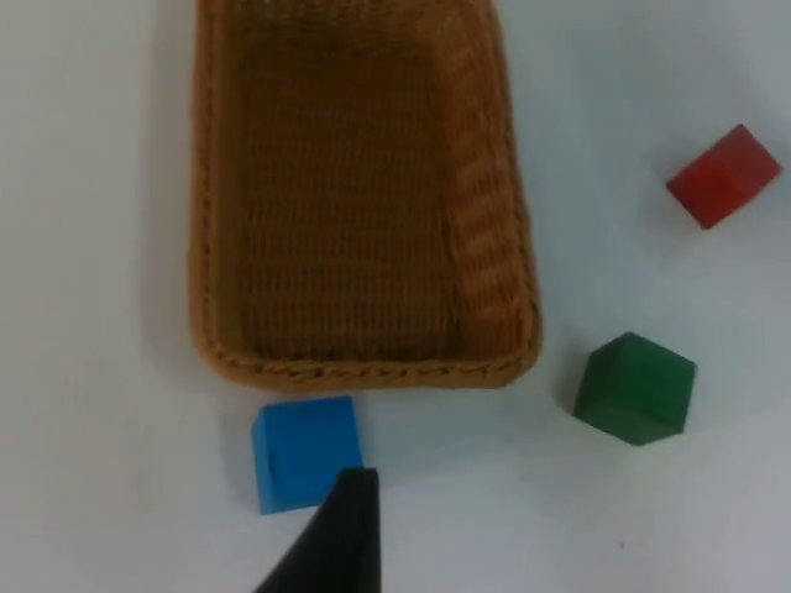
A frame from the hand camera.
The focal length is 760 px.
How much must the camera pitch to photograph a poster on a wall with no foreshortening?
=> 62 deg
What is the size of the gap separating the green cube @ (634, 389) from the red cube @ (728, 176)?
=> 5.7 in
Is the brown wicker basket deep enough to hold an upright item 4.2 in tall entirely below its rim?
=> No
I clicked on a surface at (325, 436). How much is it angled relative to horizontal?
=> 0 deg
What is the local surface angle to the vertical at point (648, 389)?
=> 89 deg
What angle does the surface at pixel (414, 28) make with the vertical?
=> 22 deg
